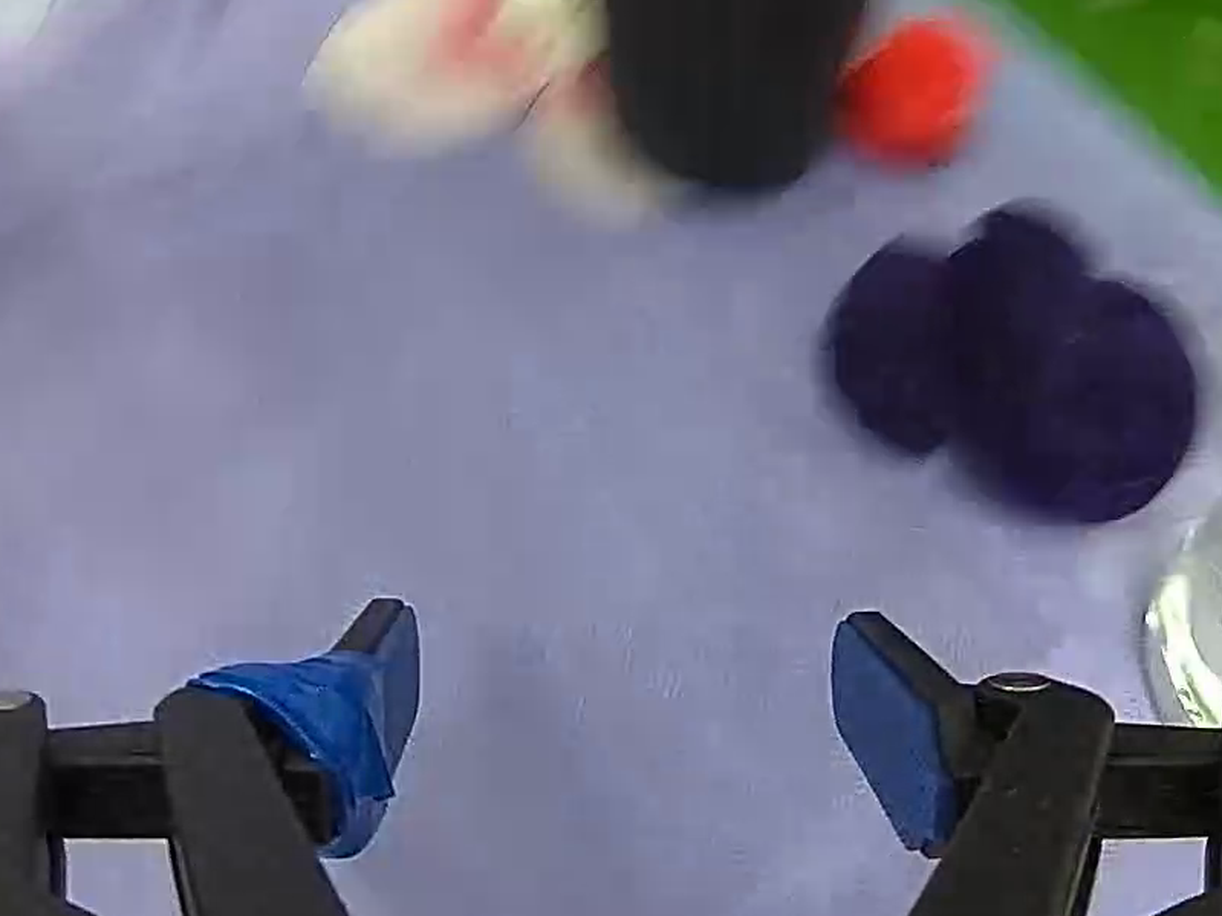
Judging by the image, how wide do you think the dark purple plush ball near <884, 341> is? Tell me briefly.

Close to 28 millimetres.

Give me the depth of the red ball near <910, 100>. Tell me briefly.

It's 289 millimetres away.

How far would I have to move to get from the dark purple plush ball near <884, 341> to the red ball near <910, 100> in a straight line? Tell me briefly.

Looks like 74 millimetres.

